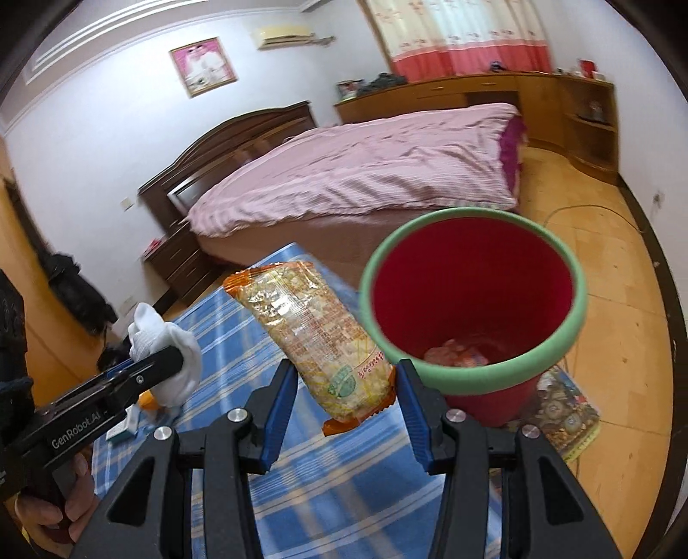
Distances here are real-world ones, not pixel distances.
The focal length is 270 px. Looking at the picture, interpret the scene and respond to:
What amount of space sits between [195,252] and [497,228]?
77.62 inches

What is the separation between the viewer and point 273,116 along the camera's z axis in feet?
7.29

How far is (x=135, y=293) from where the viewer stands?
66.21 inches

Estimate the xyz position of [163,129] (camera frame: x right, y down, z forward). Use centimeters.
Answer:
(-155.7, -145.4, 150.2)

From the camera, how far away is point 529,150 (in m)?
1.75

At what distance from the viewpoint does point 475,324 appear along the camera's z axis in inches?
15.88

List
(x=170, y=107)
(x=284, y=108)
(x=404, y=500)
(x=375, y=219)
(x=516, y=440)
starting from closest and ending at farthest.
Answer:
(x=516, y=440)
(x=404, y=500)
(x=375, y=219)
(x=170, y=107)
(x=284, y=108)

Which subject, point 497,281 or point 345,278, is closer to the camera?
point 497,281

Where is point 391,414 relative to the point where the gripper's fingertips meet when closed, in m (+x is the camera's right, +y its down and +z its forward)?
(0.036, 0.055, 0.064)

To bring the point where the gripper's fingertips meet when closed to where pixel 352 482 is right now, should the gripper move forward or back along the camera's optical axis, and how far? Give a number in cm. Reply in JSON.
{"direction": "forward", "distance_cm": 3.3}

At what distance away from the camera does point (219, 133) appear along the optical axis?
186.7cm

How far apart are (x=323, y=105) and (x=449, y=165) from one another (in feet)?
9.98

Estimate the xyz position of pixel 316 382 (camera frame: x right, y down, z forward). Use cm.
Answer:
(-1.2, 3.6, 10.9)

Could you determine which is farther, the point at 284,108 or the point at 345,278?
the point at 284,108

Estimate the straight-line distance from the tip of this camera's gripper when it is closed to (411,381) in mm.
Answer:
42

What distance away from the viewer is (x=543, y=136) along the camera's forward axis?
161.9cm

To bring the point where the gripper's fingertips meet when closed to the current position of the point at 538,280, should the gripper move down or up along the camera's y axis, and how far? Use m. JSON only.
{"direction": "up", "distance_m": 0.059}

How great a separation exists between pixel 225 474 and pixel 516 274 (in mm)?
369

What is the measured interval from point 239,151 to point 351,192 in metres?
1.92

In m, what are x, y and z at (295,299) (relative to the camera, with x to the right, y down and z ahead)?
(-0.024, 0.000, 0.126)

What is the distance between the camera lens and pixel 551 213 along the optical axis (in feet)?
3.56

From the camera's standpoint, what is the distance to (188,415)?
26.7 cm

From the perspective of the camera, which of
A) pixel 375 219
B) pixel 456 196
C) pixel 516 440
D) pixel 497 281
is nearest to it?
pixel 516 440

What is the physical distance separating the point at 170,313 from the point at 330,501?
221.5 cm

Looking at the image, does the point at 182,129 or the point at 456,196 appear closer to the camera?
the point at 456,196

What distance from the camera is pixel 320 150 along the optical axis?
5.298 ft

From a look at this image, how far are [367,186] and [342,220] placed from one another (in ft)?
0.42
